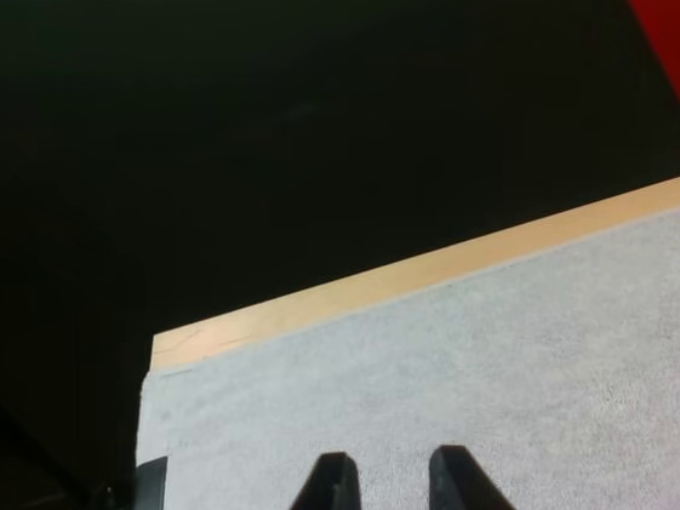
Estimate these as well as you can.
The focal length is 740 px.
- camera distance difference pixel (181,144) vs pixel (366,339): 12.3 inches
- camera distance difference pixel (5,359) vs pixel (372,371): 20.3 inches
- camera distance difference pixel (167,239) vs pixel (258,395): 15.1 inches
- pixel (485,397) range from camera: 19.9 inches
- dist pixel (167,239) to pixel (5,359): 12.9 inches
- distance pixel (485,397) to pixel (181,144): 21.0 inches
